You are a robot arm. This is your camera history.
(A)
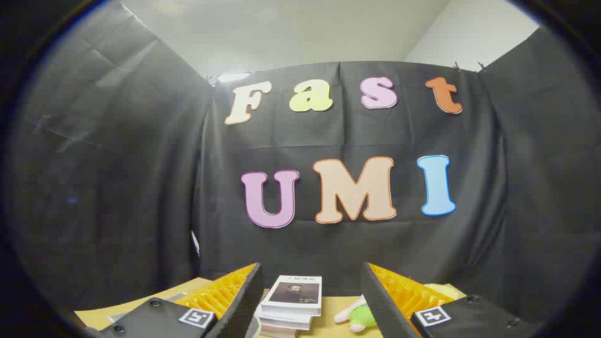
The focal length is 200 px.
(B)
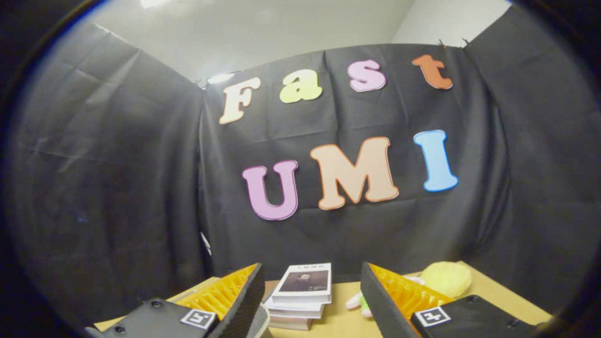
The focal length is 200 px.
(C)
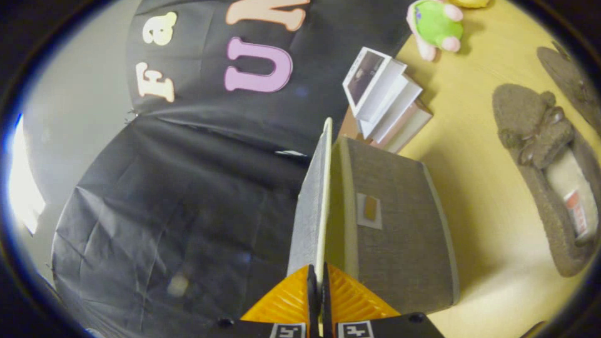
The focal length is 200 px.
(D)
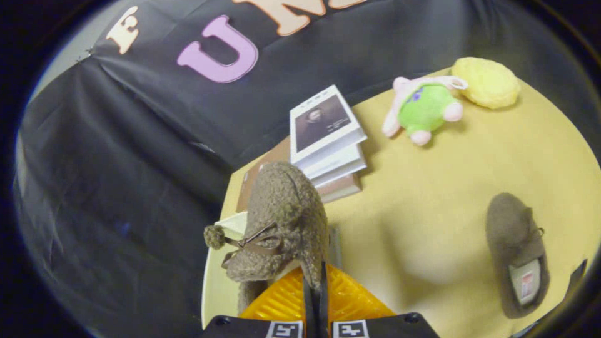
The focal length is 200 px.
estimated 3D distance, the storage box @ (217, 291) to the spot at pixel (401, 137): 0.534 meters
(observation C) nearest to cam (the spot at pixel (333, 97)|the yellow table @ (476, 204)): The yellow table @ (476, 204)
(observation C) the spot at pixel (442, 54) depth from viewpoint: 0.295 meters
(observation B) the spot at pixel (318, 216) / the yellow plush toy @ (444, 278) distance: 0.633 meters
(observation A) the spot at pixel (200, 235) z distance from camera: 0.989 meters
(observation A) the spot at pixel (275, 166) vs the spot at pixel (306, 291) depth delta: 0.494 meters
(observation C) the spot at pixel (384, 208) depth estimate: 0.205 meters
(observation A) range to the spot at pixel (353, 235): 0.851 meters
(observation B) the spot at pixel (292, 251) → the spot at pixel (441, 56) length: 1.542 meters
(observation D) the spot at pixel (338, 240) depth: 0.376 meters
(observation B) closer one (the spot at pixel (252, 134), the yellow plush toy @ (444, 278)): The yellow plush toy @ (444, 278)
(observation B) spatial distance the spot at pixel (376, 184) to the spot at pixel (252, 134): 0.706 meters
